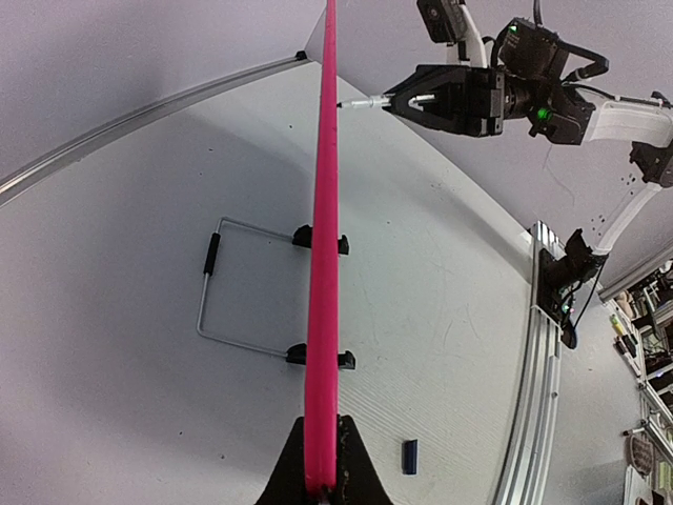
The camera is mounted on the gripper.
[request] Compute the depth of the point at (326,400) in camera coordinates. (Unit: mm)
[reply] 66 millimetres
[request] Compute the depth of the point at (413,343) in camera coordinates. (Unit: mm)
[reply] 450 millimetres
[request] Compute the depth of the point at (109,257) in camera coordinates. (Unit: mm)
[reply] 340 millimetres
